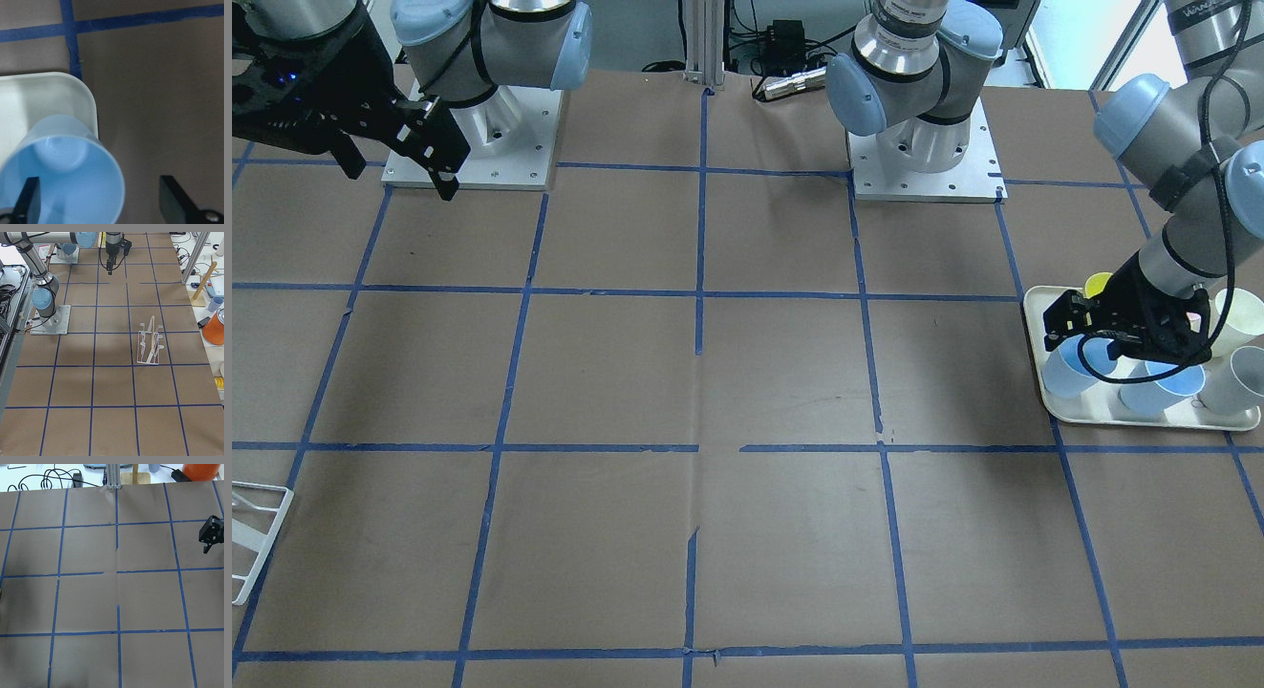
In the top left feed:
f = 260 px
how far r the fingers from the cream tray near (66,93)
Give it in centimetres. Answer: 8.6 centimetres
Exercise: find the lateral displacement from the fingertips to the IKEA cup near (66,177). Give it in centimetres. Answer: left: 2.3 centimetres
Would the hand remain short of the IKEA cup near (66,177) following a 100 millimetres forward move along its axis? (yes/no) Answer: no
